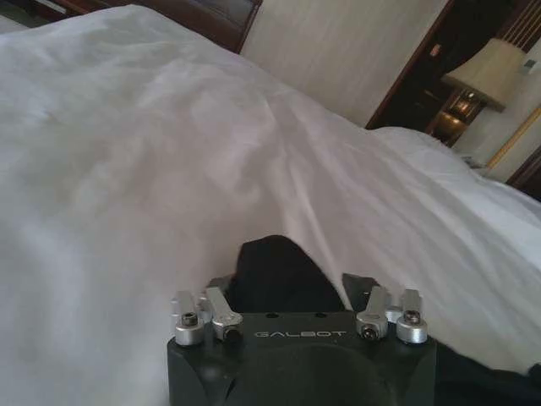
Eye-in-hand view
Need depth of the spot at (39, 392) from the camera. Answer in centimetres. The camera sees the spot at (39, 392) at a depth of 13.1 cm.
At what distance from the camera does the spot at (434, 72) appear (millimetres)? The spot at (434, 72) has a depth from the camera of 3116 mm.
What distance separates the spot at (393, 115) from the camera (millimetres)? The spot at (393, 115) lies at roughly 3337 mm from the camera.
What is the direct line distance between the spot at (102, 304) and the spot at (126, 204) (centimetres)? The distance separating the spot at (102, 304) and the spot at (126, 204) is roughly 8.7 cm.
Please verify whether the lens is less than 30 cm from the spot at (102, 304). yes
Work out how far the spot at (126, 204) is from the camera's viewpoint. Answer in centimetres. The spot at (126, 204) sits 23.7 cm from the camera.
